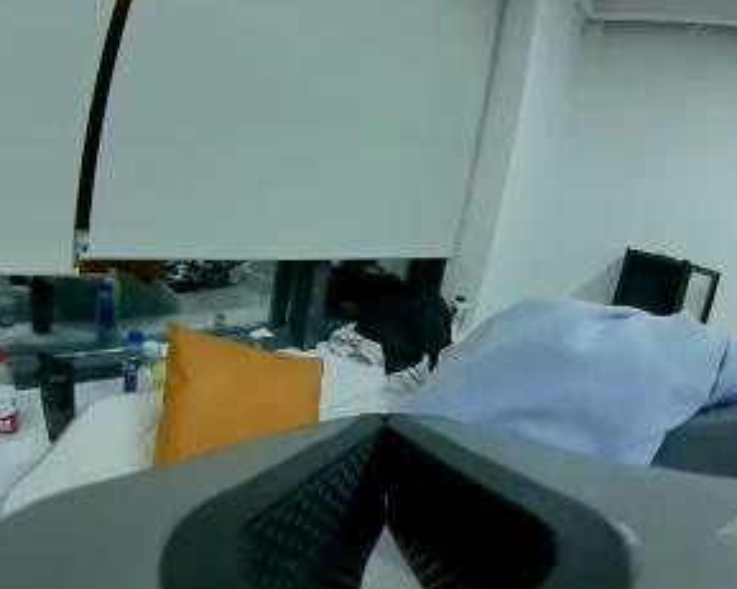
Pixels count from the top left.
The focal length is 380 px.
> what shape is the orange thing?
roughly square, with pointed corners
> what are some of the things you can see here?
a cushion, bottles, window blinds, light blue fabric, a black frame
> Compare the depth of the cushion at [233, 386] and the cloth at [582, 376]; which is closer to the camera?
The cloth
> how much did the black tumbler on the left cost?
i can't tell its price from a photo.
